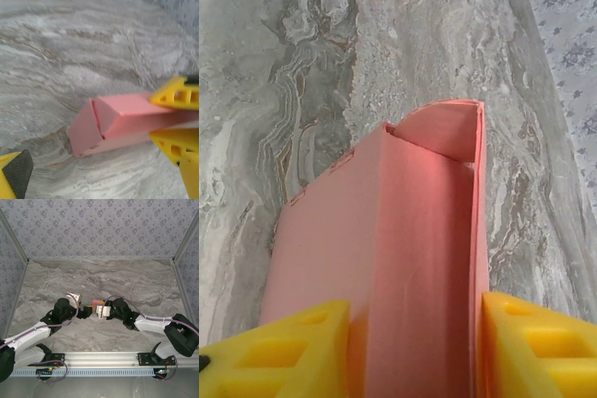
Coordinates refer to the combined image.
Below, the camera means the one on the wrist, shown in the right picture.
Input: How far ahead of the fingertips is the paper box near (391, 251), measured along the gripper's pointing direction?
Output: 8 millimetres
